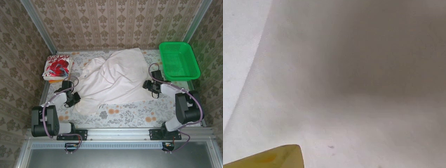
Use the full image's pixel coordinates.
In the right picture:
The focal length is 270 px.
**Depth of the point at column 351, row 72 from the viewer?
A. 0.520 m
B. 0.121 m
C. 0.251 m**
B

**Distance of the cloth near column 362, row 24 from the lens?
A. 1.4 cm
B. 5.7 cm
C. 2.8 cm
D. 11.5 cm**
D

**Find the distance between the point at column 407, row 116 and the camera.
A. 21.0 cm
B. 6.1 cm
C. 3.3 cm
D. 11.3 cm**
D

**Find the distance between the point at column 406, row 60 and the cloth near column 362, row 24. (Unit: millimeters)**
24 mm

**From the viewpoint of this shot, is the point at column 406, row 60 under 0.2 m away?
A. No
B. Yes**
B

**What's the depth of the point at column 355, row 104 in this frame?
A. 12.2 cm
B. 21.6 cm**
A

